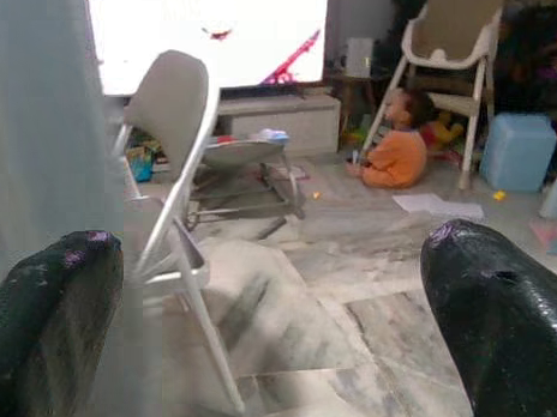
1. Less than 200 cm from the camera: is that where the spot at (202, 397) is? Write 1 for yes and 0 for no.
1
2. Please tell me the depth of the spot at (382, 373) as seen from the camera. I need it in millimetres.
Approx. 1159 mm
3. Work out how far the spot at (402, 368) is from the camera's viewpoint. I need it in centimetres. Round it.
Approx. 118 cm
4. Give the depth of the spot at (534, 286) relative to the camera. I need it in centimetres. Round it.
Approx. 7 cm
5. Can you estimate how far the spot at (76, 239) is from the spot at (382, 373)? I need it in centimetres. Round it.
Approx. 117 cm
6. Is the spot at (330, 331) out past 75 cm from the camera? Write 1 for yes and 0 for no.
1
